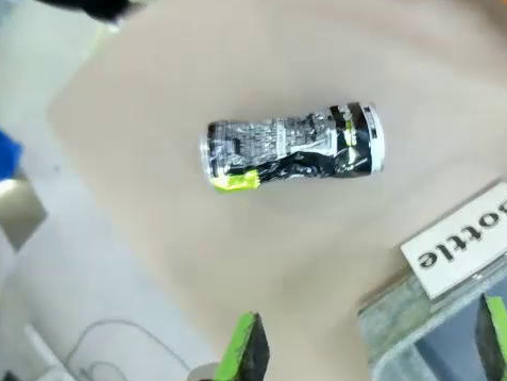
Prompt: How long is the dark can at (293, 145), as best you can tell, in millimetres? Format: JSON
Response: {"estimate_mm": 131}

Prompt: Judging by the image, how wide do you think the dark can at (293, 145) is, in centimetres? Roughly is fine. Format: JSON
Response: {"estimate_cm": 5}

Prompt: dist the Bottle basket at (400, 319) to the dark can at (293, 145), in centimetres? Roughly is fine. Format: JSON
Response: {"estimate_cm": 15}

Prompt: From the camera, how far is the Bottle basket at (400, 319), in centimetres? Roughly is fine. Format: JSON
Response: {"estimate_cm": 27}

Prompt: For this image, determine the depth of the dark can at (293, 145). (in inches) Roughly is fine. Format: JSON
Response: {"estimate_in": 11}

